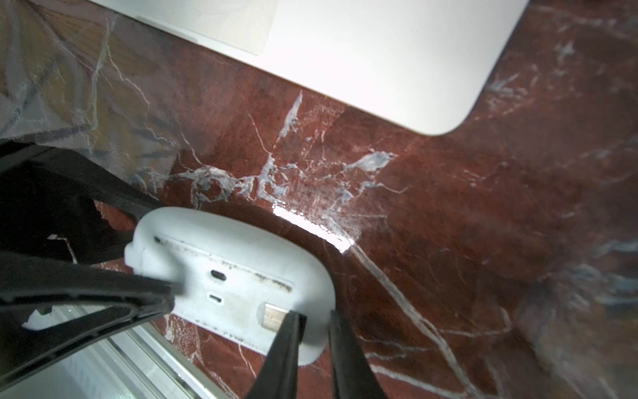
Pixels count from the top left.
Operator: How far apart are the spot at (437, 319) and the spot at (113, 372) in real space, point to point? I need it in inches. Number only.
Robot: 11.0
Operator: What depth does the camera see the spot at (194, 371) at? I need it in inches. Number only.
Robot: 6.5
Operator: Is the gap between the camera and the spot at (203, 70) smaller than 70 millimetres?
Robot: No
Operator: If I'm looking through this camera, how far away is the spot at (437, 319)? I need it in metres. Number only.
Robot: 0.093
